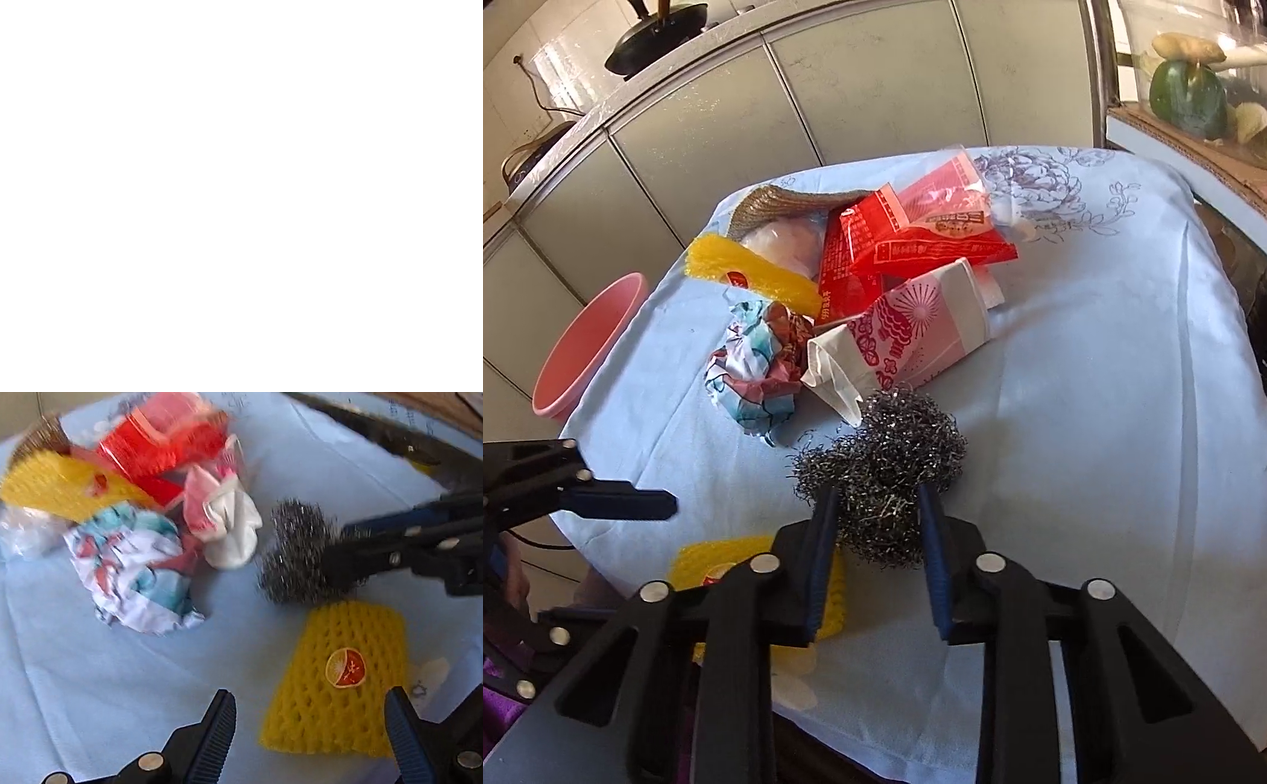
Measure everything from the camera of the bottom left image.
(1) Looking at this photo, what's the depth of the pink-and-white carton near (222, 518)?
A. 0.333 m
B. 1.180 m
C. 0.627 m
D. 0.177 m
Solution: D. 0.177 m
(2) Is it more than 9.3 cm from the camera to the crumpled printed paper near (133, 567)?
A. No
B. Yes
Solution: B. Yes
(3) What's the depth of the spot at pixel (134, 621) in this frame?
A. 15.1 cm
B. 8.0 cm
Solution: A. 15.1 cm
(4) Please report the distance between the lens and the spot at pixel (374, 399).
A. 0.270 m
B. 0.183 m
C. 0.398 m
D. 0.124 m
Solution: C. 0.398 m
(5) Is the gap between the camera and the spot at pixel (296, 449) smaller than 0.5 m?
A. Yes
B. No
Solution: A. Yes
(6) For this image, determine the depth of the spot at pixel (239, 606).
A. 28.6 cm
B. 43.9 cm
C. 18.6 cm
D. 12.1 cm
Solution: C. 18.6 cm
